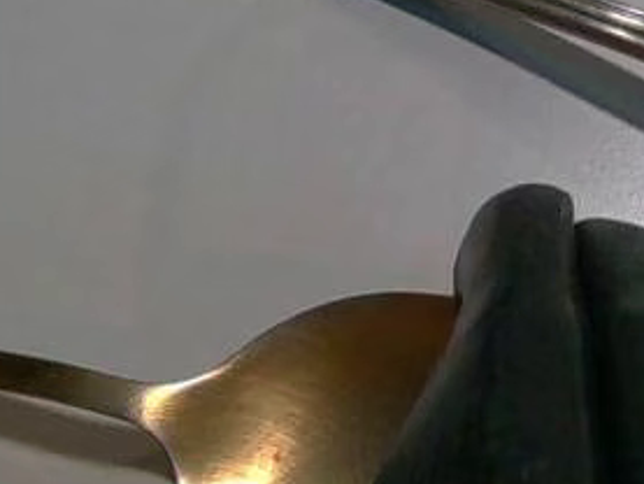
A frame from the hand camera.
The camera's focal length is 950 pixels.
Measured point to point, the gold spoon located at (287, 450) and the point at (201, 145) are 5.9 centimeters apart.
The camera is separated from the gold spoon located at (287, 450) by 10.3 centimeters.
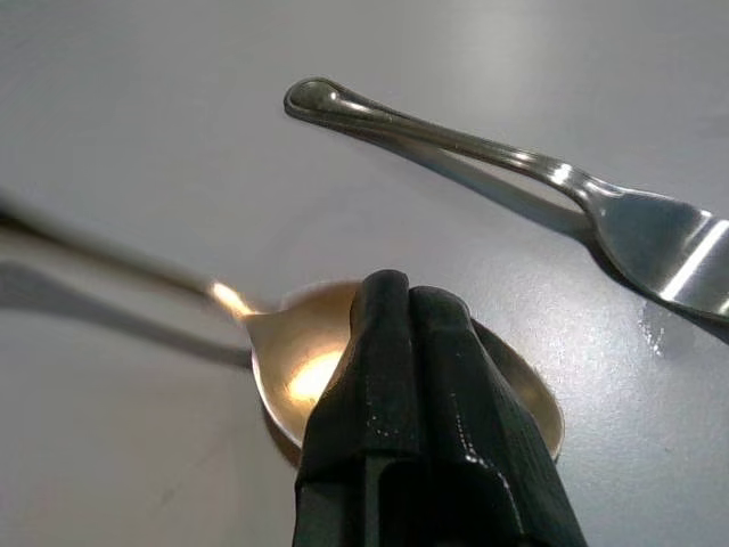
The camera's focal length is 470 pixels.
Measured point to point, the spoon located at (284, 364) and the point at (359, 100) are 12.6 centimeters apart.
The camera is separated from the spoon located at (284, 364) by 12.1 centimeters.
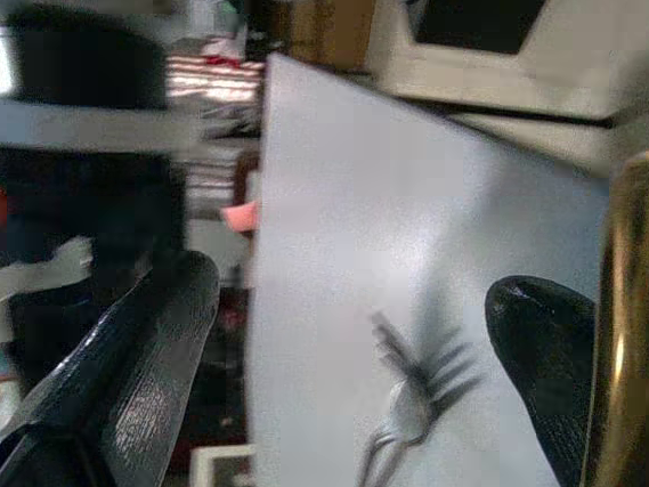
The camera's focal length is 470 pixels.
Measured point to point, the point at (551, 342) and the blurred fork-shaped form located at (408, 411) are 11.6 centimeters apart.
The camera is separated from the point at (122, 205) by 13.4 centimeters.
